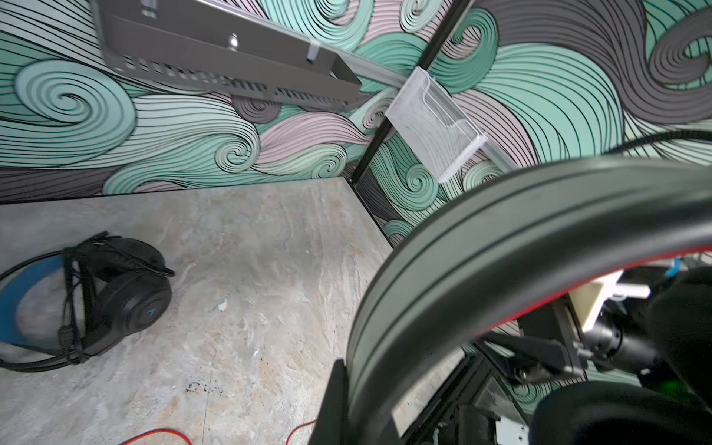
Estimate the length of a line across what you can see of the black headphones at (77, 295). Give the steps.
Actual size ≈ 16.7 cm
Edges: (61, 250), (100, 354)
Size in pixels = sqrt((100 - 61)^2 + (354 - 250)^2) = 111 px
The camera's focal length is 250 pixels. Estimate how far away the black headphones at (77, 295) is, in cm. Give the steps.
Distance from the camera = focal length * actual size / size in pixels = 250 * 16.7 / 111 = 37.6 cm
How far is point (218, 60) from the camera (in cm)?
34.5
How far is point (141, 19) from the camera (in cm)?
36.1
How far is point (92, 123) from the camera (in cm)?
45.6
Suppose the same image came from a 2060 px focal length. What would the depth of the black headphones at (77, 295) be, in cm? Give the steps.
Distance from the camera = focal length * actual size / size in pixels = 2060 * 16.7 / 111 = 309.9 cm
